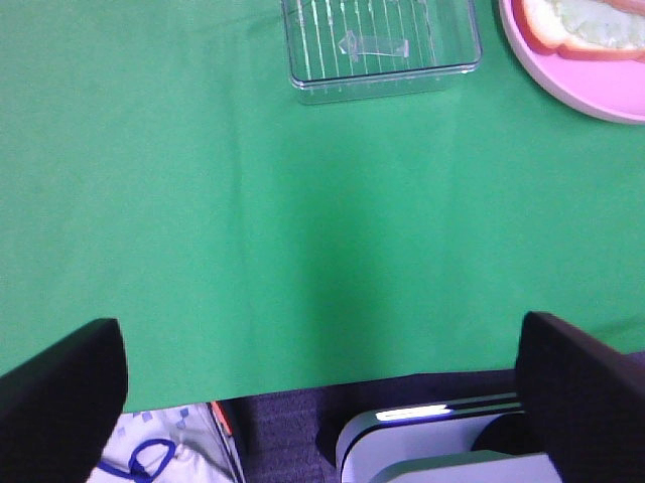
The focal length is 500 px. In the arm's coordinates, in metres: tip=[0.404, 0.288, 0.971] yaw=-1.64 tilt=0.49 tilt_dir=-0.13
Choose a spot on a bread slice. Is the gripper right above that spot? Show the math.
Bread slice: at (545, 34)
Where the gripper would land: (302, 305)
Error right in the image ≈ 0.178 m
Error up in the image ≈ 0.204 m
Image right, in the arm's axes = (cos(yaw), sin(yaw)) = (cos(-1.64), sin(-1.64)) = (-0.069, -0.998)
Image up, in the arm's axes = (-sin(yaw), cos(yaw)) = (0.998, -0.069)
Move = error right × image right + error up × image up = 0.178 × (-0.069, -0.998) + 0.204 × (0.998, -0.069) = (0.191, -0.192) m
New position = tip + move = (0.404, 0.288) + (0.191, -0.192) = (0.595, 0.096) m
Distance to move = √(0.191² + (-0.192)²) = 0.271 m
Lined up (within 0.02 m)? 0.271 ≥ 0.02, so no
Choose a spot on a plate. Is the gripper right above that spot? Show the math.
Plate: at (603, 90)
Where the gripper would land: (302, 305)
Error right in the image ≈ 0.229 m
Error up in the image ≈ 0.168 m
Image right, in the arm's axes = (cos(yaw), sin(yaw)) = (cos(-1.64), sin(-1.64)) = (-0.069, -0.998)
Image up, in the arm's axes = (-sin(yaw), cos(yaw)) = (0.998, -0.069)
Move = error right × image right + error up × image up = 0.229 × (-0.069, -0.998) + 0.168 × (0.998, -0.069) = (0.152, -0.240) m
New position = tip + move = (0.404, 0.288) + (0.152, -0.240) = (0.556, 0.048) m
Distance to move = √(0.152² + (-0.240)²) = 0.284 m
Lined up (within 0.02 m)? 0.284 ≥ 0.02, so no
